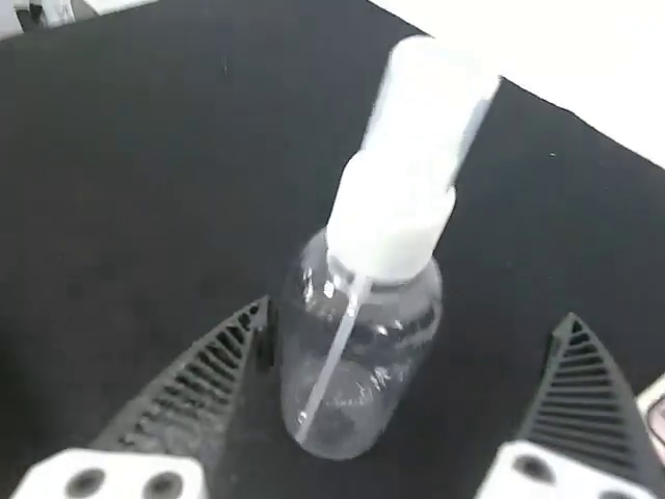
In this picture, how far from the camera is the point at (x=392, y=455)? Give it in inches. Tell me briefly. Somewhere near 7.0 in.
Report the depth difference of the point at (x=68, y=72) with respect to the point at (x=225, y=413). Give it in inches. Tell me briefly. Around 8.4 in, I think.
What depth would a depth sensor at the camera report for the point at (x=372, y=474)? Give it in inches. Tell me briefly. Depth: 6.9 in.
How long would a straight line from the point at (x=372, y=474) to the point at (x=392, y=455) be? Give it in inches. Tell me briefly. Looks like 0.4 in.
Estimate the distance from the camera to the point at (x=143, y=441). Give it in inches. Tell me briefly. Depth: 3.3 in.
What is the distance between the camera and the point at (x=195, y=161)? Give it in inches. Tell me briefly. I'd say 10.3 in.
Range to the point at (x=184, y=440)? Give it in inches. Tell me briefly. It's 3.3 in away.
Between the point at (x=184, y=440) and the point at (x=195, y=161), how far is it? Give it in inches. Tell me briefly. ~7.9 in
